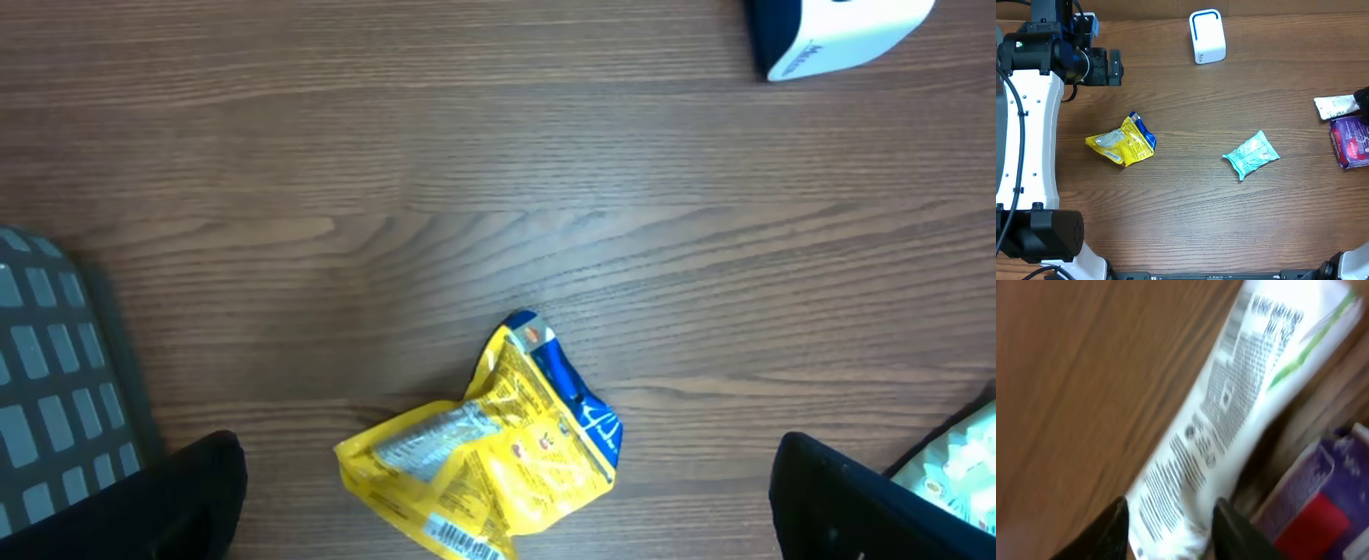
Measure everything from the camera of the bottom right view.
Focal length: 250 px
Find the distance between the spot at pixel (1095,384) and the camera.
20.8 centimeters.
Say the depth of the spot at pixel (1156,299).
17.5 centimeters.
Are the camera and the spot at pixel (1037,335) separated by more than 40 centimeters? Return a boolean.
False
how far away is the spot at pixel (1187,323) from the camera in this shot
16.5 centimeters.
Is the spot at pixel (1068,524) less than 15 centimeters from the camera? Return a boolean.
False
